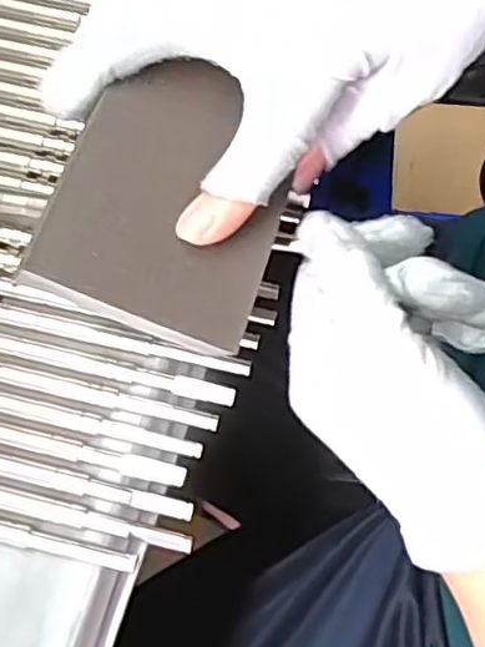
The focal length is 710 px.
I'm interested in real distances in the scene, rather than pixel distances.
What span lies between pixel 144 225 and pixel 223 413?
8.6cm

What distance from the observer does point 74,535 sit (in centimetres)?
27.0

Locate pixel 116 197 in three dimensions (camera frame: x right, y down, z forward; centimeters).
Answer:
(-3.8, -3.9, 21.6)

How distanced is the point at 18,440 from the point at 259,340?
3.64 inches

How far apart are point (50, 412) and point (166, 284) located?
0.09 metres

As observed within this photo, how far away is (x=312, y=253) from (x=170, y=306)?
2.26 inches

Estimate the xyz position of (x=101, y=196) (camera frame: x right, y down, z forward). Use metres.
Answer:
(-0.042, -0.039, 0.215)

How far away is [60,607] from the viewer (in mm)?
273

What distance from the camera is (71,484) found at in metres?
0.27

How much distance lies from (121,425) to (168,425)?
1.7 centimetres

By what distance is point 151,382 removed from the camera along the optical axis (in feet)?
0.91

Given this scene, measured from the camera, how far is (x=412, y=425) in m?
0.23

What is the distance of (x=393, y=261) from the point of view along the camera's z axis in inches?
9.58

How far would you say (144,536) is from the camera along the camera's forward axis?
0.27 m

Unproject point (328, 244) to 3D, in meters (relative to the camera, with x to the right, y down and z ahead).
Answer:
(0.030, -0.027, 0.243)

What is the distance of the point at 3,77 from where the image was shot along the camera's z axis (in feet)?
0.99

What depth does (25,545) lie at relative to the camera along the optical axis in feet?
0.89

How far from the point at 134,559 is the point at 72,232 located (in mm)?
120
